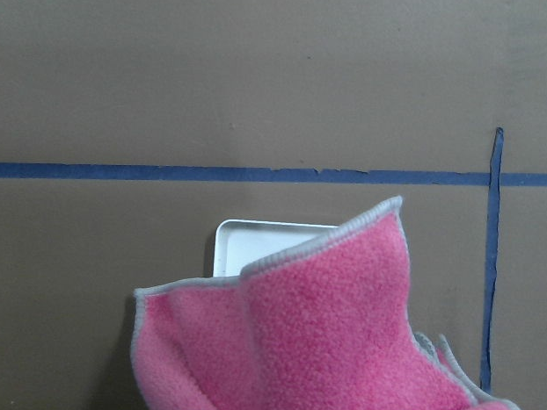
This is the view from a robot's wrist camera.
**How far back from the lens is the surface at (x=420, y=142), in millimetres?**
294

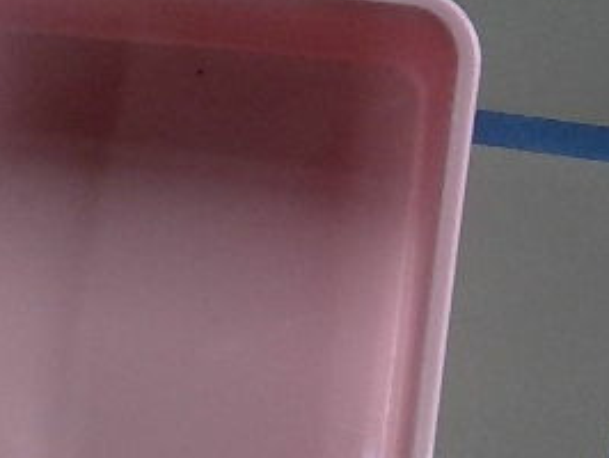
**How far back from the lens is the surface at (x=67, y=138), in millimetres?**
322

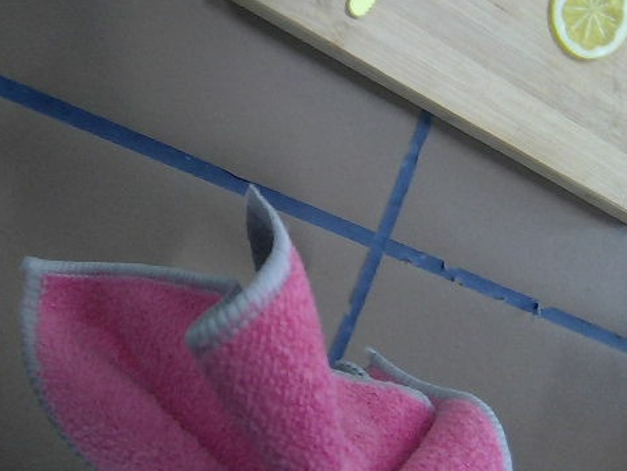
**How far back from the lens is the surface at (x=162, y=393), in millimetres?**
200

